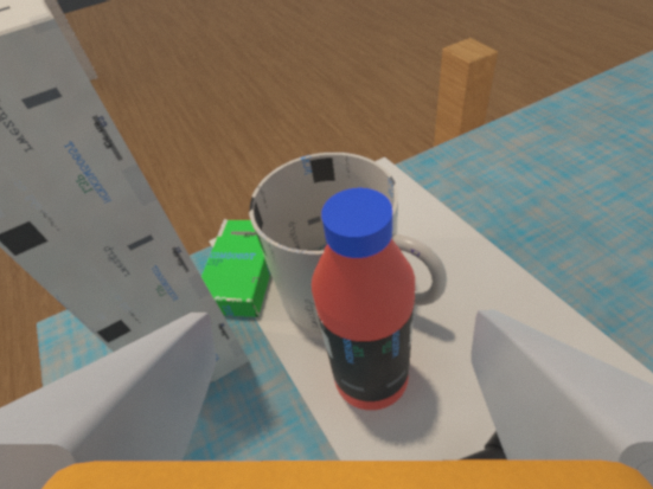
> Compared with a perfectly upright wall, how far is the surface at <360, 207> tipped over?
90 deg
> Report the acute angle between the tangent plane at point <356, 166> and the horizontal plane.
90 deg
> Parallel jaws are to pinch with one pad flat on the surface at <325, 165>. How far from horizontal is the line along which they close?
0 deg
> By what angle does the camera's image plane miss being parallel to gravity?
46 deg
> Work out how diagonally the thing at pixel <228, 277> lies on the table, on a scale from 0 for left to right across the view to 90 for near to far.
82 deg
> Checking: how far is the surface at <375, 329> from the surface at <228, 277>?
17cm
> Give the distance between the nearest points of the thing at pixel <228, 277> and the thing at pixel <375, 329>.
8cm
